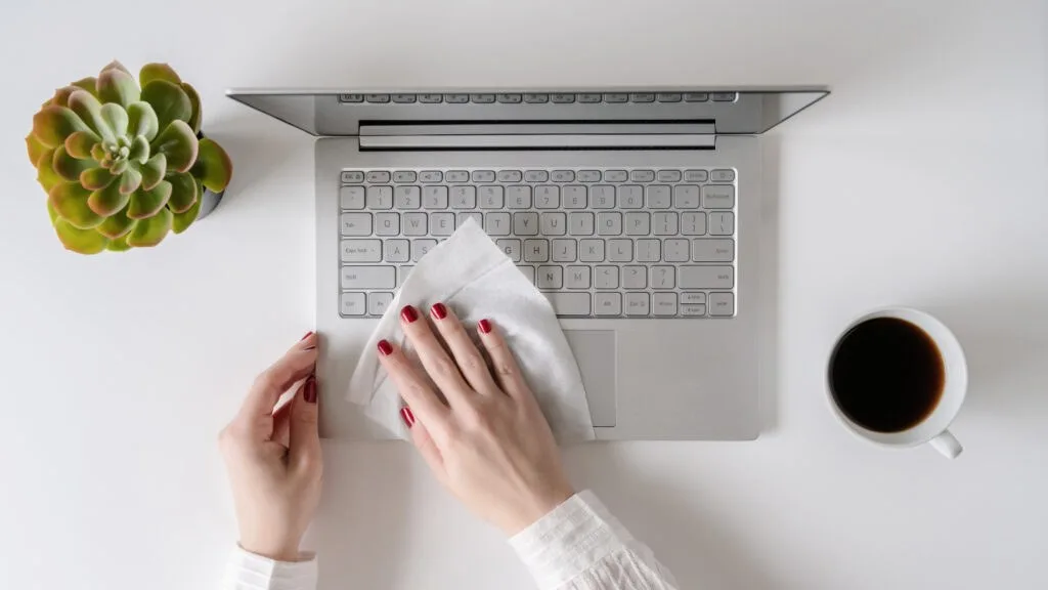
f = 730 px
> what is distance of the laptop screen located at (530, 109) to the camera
Approx. 436 mm
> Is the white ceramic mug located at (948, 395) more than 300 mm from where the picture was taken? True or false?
True
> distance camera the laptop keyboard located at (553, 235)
Approx. 469 mm
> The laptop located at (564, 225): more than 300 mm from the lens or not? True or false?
True
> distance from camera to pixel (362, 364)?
Approx. 463 mm
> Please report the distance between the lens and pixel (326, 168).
Approx. 467 mm
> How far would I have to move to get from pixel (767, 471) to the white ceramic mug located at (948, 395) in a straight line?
Approx. 118 mm
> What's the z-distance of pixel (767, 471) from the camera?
Approx. 480 mm
